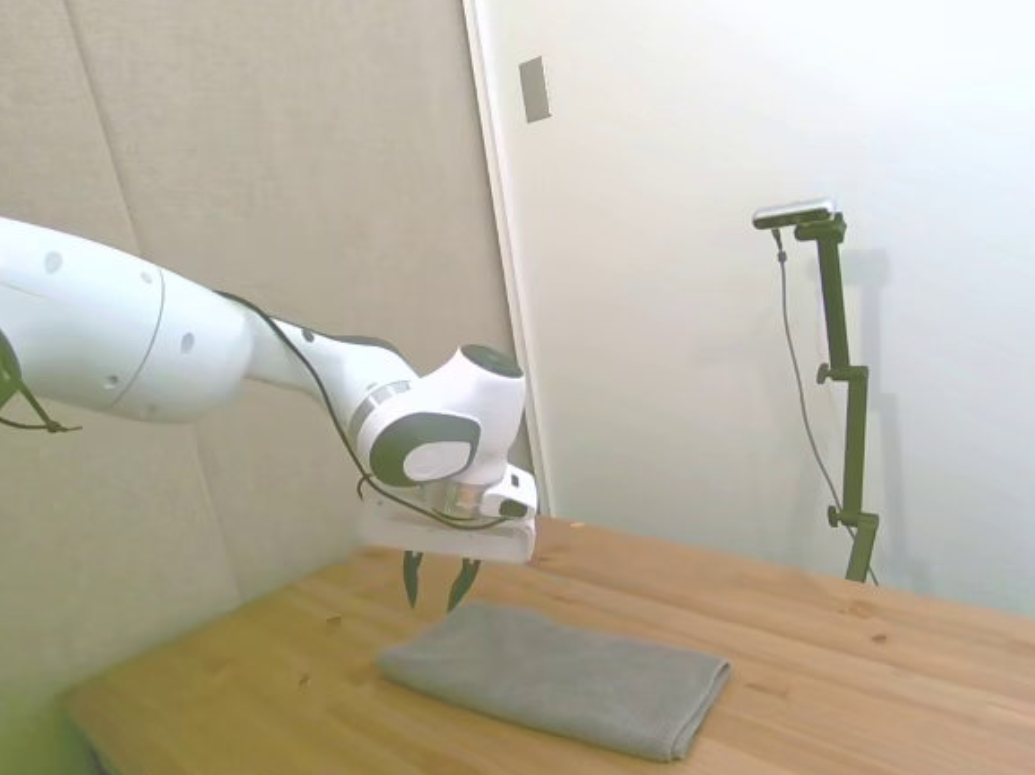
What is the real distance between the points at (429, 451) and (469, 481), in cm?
9.1
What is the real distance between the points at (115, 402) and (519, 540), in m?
0.449
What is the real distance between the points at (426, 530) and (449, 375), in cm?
20.6
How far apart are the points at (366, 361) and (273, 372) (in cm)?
8.8
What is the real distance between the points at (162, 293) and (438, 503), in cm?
35.4
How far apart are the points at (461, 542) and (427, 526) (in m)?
0.044
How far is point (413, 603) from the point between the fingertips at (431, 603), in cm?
2.6
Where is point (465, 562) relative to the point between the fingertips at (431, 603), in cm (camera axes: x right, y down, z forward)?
4.8, -5.9, -4.2
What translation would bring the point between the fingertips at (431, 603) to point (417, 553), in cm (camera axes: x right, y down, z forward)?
-0.5, -7.3, -5.7
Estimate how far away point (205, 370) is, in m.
0.486
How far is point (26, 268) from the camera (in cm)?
40.8
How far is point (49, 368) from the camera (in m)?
0.426
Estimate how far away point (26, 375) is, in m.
0.419
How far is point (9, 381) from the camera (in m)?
0.385
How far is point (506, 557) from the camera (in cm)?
82.4
